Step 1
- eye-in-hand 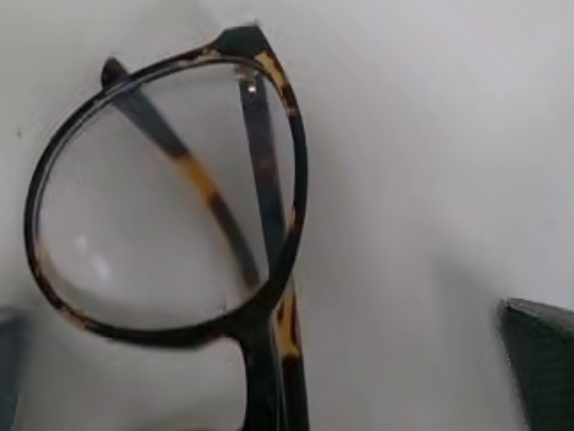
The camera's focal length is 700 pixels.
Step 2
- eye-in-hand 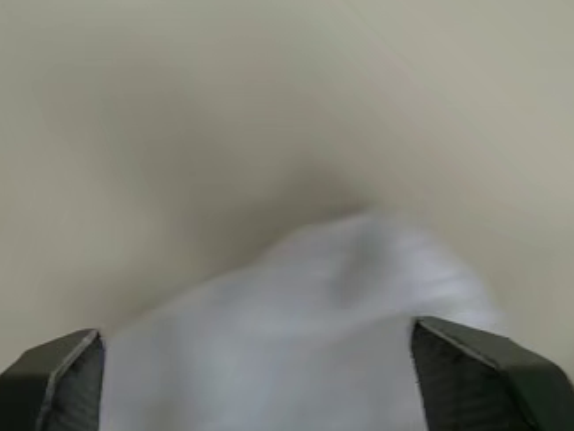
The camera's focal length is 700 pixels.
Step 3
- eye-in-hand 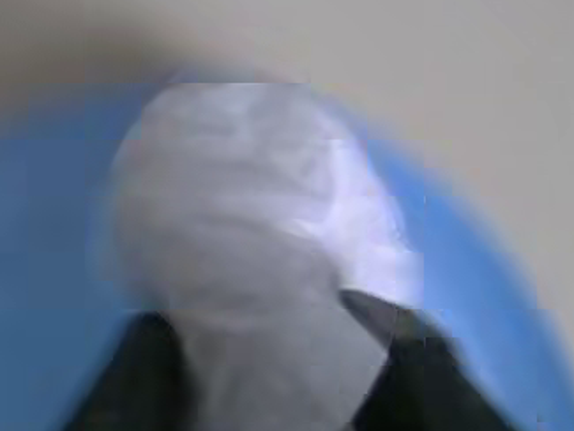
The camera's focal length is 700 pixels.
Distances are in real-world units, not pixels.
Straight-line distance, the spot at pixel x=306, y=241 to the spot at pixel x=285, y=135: 0.02 meters.
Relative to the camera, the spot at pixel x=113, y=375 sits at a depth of 0.07 meters.
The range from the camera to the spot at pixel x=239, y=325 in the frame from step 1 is 0.12 meters.
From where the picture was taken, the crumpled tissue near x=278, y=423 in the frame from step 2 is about 0.14 meters away.
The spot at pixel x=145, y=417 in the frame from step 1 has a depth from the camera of 0.11 meters.
